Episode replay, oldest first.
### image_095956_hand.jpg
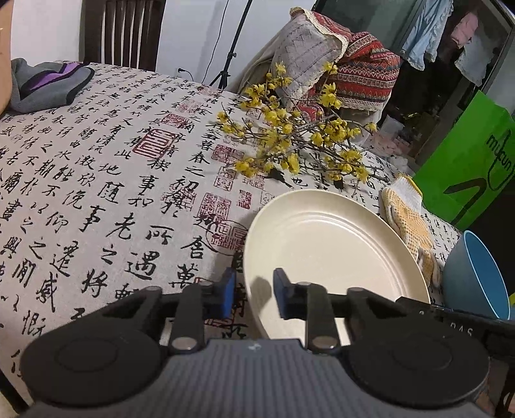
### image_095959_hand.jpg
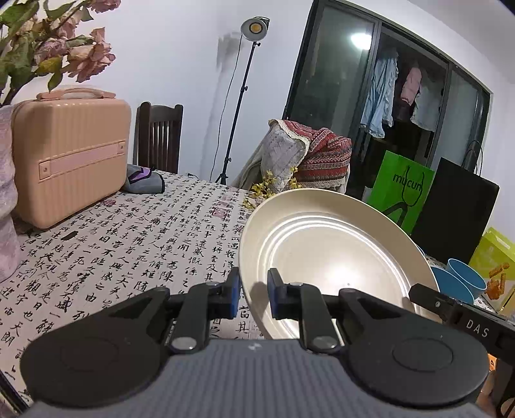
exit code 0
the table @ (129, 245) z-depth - 39 cm
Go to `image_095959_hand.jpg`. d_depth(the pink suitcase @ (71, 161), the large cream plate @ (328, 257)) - 15 cm
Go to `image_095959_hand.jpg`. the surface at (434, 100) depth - 224 cm
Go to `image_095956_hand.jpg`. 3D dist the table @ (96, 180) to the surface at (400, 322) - 24 cm
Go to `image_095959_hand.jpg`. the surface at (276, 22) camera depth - 157 cm
